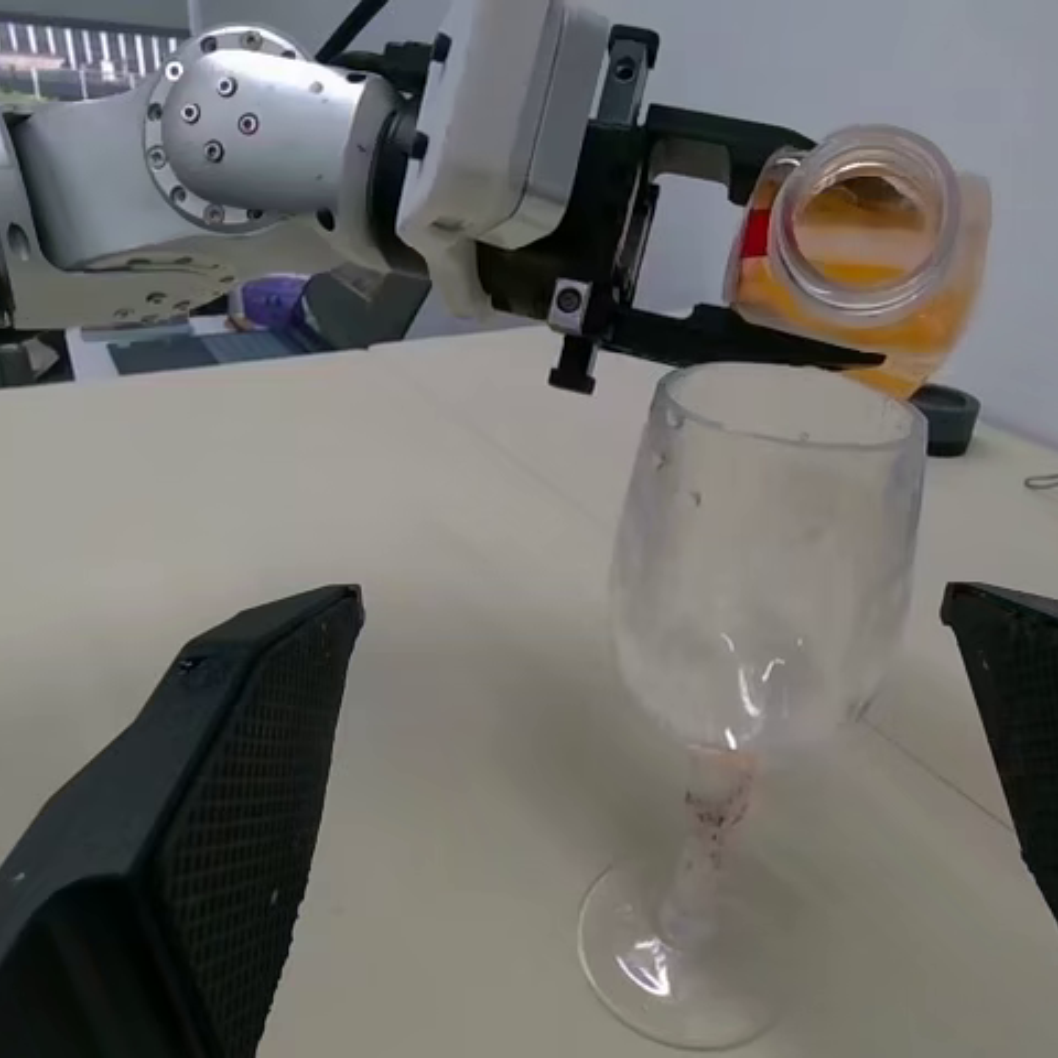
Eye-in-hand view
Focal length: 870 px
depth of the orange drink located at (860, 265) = 20 centimetres
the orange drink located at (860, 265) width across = 6 centimetres
